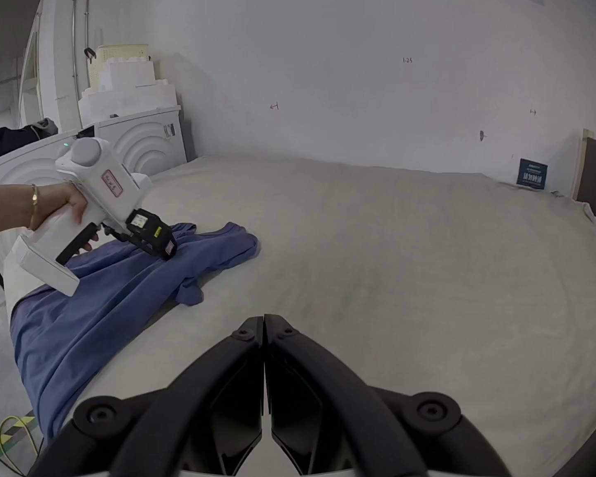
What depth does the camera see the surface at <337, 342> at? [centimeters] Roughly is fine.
26
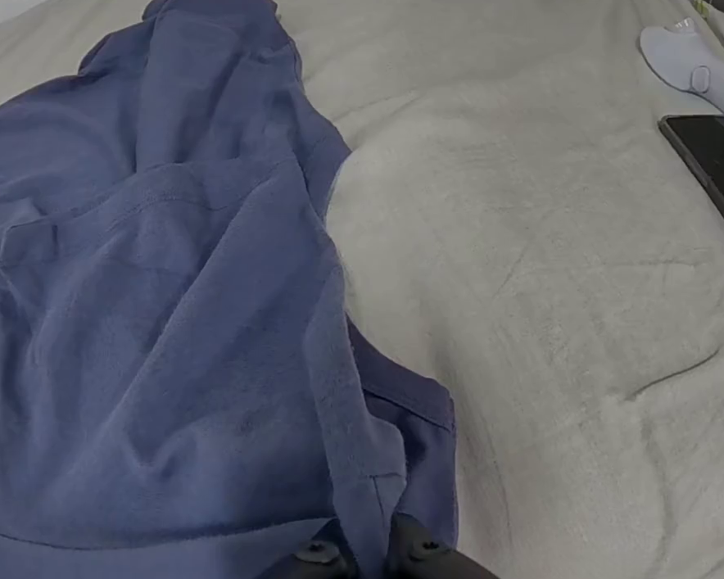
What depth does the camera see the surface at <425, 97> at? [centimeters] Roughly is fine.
29
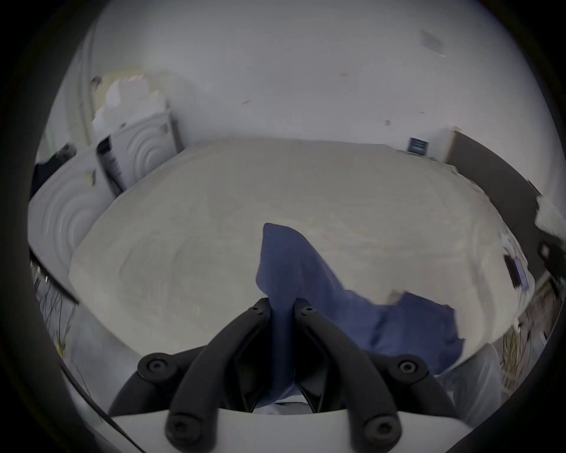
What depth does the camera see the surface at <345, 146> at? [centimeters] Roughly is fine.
88
